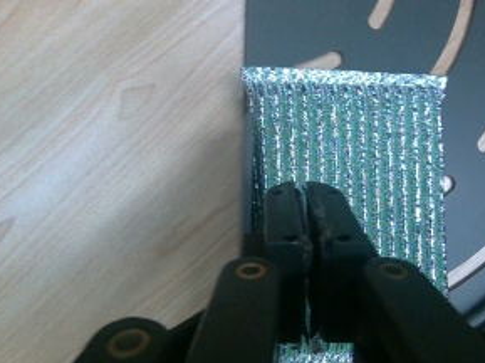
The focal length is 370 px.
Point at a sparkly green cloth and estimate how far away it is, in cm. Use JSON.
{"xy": [346, 125], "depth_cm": 14.6}
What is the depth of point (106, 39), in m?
0.162
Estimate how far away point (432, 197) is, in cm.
15.0
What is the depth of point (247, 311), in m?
0.062
